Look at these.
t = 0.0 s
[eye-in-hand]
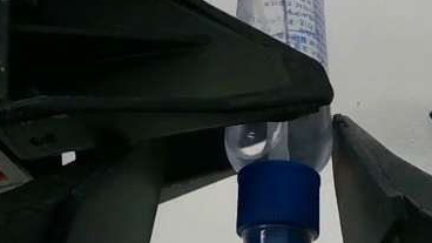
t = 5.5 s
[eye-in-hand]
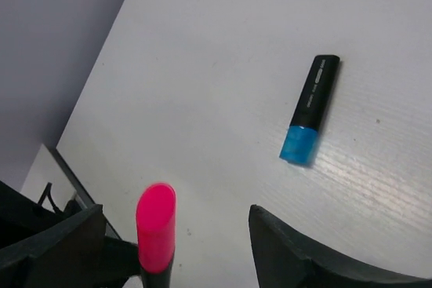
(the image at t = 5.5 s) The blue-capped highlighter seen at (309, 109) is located 19.3 centimetres from the end effector's fingertips.
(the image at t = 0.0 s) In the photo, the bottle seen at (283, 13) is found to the right of the gripper.
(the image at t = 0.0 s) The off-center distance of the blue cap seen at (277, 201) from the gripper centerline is 0.9 centimetres to the right.
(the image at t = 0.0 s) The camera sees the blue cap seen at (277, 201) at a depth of 11.1 centimetres.
